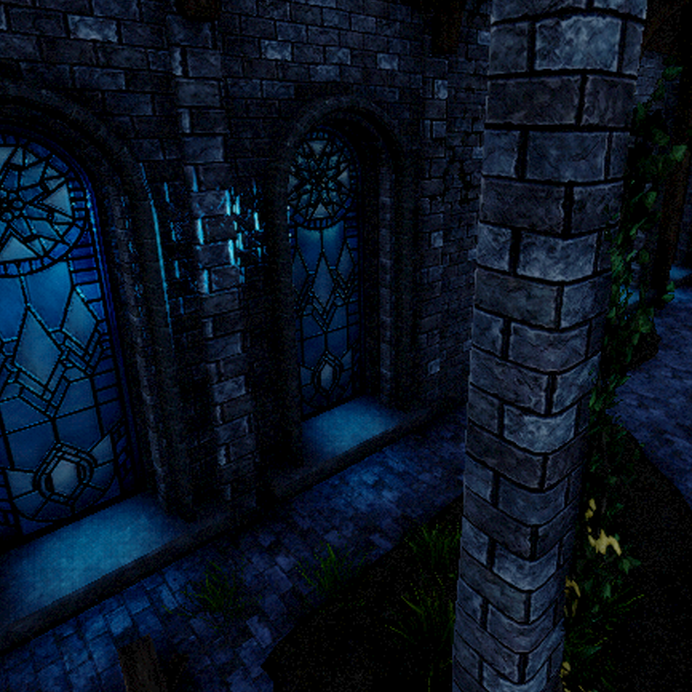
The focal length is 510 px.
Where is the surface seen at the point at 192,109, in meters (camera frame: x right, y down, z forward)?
(-1.33, -2.08, 4.44)

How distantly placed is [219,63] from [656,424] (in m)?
7.78

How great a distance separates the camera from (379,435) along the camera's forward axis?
687cm

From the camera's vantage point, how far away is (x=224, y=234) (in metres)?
5.01

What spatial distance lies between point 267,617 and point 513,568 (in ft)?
11.3

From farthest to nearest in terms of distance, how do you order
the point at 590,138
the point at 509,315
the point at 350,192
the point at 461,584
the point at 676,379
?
the point at 676,379 > the point at 350,192 > the point at 461,584 > the point at 509,315 > the point at 590,138

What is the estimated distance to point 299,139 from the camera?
4.90 meters

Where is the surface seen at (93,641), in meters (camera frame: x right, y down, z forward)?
(-2.22, 2.60, 5.29)

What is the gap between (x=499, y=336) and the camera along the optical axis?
223 cm

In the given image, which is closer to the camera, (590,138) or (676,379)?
(590,138)

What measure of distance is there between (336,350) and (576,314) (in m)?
5.08

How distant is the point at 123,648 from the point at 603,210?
5.09m

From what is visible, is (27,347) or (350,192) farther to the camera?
(350,192)

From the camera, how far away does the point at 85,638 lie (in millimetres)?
5322

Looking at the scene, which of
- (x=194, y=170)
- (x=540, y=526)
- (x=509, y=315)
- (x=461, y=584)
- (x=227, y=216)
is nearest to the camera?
(x=509, y=315)

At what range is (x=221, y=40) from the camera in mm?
4433

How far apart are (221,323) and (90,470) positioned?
1.90 meters

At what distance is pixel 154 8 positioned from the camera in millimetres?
4065

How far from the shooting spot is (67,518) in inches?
220

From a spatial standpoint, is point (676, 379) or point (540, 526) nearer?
point (540, 526)

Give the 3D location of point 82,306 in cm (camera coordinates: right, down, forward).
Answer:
(-236, -40, 496)

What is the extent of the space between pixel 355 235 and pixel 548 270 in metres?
4.79

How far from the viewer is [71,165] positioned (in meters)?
4.50
